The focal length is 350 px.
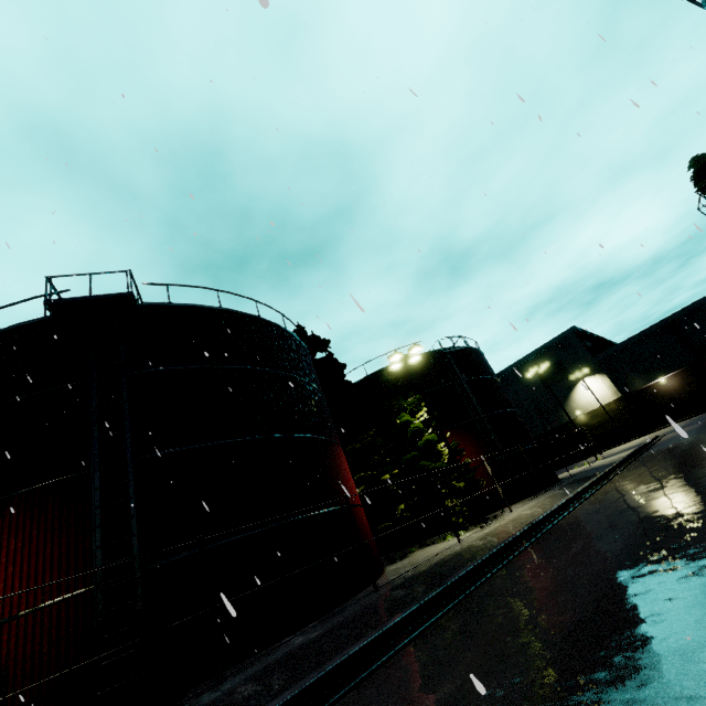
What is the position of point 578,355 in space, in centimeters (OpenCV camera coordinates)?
(3139, 38, 4912)

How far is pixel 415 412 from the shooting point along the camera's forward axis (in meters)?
23.0

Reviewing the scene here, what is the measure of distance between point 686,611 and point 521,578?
12.7ft

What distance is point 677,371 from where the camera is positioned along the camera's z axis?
4309 centimetres

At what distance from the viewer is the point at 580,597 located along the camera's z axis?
4.98 metres

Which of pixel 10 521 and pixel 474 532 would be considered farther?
pixel 474 532

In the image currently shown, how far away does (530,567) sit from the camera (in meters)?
7.51

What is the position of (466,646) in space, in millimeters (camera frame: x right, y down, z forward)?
(1573, 4089, 4910)

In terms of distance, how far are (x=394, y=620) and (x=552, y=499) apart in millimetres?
15325

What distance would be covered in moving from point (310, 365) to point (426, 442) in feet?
27.1

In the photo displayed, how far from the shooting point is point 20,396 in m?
11.4

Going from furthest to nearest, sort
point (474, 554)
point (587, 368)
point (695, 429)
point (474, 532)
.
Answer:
point (587, 368)
point (695, 429)
point (474, 532)
point (474, 554)

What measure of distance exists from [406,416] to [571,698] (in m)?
18.6

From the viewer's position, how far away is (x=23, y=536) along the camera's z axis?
9547 mm

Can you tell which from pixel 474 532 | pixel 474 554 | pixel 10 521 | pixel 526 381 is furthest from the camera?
pixel 526 381

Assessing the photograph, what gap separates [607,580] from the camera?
5.18m

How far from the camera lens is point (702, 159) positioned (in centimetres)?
2875

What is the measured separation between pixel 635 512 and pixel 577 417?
4724 cm

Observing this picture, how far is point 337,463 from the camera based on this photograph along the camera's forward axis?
16.3m

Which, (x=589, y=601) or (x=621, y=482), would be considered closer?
(x=589, y=601)

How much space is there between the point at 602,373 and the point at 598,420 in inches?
250

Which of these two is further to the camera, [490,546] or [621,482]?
[621,482]

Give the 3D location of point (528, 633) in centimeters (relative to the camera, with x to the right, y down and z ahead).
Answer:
(226, 360, 453)
